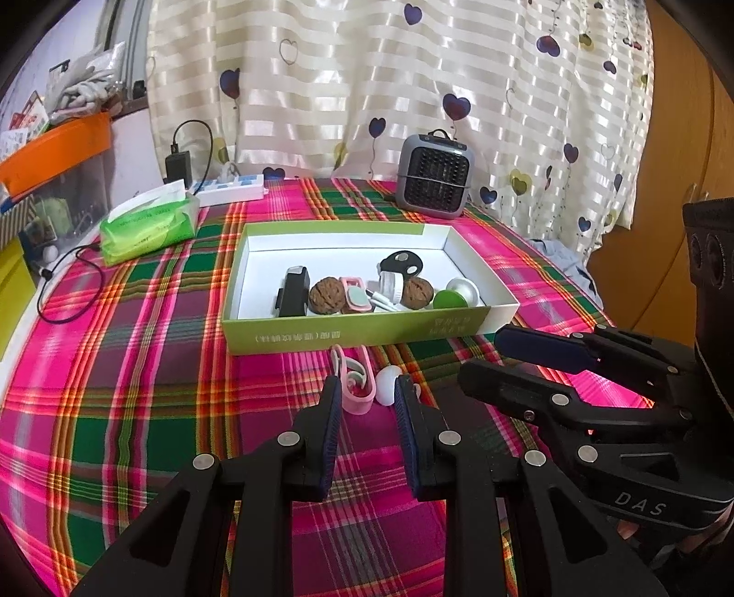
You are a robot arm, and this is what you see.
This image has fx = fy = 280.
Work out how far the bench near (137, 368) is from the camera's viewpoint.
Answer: Around 161 mm
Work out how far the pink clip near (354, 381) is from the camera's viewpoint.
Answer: Around 171 mm
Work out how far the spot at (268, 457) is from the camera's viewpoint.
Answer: Around 68 mm
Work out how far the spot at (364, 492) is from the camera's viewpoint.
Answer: Around 133 mm
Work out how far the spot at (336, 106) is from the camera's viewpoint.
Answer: Around 431 mm
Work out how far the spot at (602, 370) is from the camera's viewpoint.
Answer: Around 110 mm
